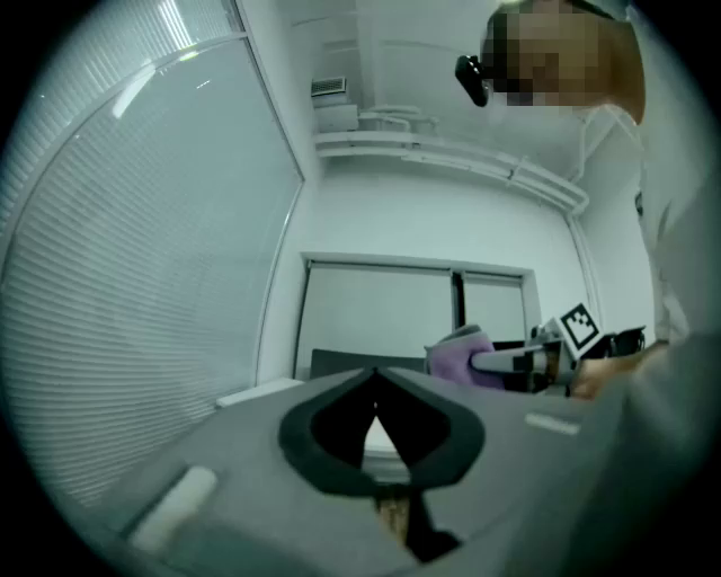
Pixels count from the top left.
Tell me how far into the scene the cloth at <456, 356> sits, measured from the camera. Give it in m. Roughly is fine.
Approximately 0.2 metres
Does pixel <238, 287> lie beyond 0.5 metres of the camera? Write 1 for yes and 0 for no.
1
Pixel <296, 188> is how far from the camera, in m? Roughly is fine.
Approximately 1.4 metres
